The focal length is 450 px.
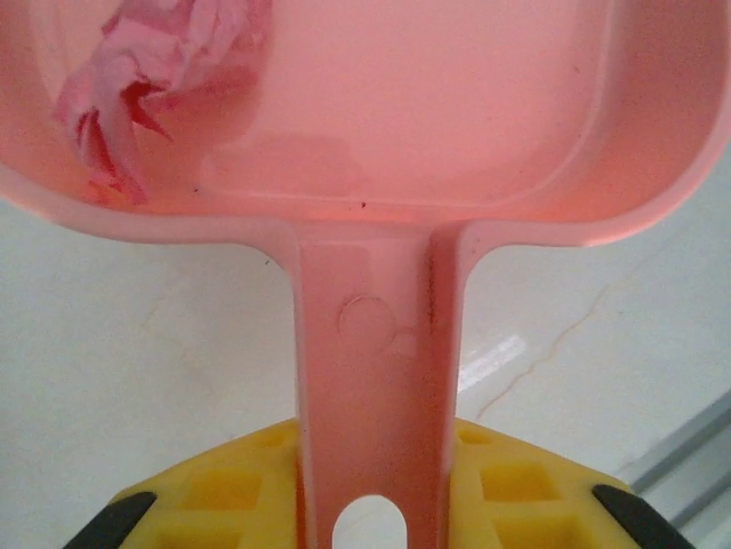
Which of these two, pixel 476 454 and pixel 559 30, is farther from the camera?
pixel 559 30

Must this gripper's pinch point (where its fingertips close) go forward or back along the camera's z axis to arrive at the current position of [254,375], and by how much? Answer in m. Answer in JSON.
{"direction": "forward", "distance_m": 0.081}

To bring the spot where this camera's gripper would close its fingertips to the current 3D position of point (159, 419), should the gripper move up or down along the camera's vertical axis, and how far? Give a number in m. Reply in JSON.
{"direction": "down", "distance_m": 0.019}

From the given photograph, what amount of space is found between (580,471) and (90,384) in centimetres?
15.9

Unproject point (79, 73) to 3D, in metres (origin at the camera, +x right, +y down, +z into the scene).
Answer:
(-0.054, -0.038, 0.084)

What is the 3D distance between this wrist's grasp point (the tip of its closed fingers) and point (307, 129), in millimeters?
67

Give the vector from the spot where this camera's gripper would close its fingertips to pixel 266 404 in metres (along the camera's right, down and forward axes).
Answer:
(-0.040, 0.016, 0.082)

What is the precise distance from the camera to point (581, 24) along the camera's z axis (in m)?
0.105

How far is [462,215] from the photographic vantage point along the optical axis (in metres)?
0.101

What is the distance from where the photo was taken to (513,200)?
0.103 metres

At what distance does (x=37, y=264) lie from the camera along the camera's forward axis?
0.156 metres

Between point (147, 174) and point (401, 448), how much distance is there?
71 millimetres

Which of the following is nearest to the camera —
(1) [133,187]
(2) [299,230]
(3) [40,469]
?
(2) [299,230]

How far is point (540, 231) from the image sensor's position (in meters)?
0.068

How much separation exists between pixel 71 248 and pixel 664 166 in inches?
7.03

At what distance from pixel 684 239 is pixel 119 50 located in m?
0.273

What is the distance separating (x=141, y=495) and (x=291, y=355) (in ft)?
0.372

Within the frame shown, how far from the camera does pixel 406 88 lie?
0.326 feet

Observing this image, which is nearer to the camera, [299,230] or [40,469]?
[299,230]

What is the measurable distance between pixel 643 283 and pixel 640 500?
20.2cm

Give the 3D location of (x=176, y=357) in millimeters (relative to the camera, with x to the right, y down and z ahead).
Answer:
(-71, 31, 167)

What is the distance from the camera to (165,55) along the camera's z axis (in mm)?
85

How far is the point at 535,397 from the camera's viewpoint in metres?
0.211

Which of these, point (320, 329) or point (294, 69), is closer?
point (320, 329)

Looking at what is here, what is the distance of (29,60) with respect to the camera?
0.274 feet

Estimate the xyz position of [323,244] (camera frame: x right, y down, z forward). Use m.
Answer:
(-0.006, -0.004, 0.067)

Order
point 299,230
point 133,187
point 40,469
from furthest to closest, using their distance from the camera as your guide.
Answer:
point 40,469, point 133,187, point 299,230
